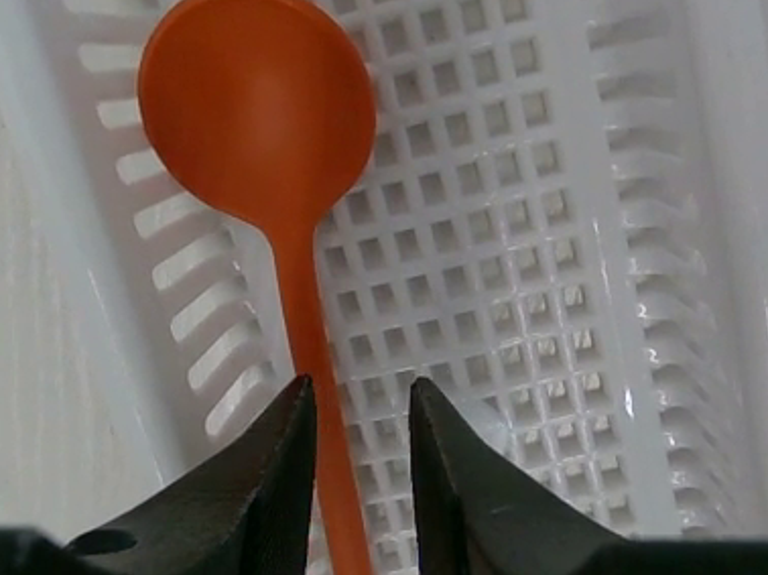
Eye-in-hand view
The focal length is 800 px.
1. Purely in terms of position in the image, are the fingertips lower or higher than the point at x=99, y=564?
Higher
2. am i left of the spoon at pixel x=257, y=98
No
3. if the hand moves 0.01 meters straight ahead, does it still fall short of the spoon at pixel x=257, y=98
Yes
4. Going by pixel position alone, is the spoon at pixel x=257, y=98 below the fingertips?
No
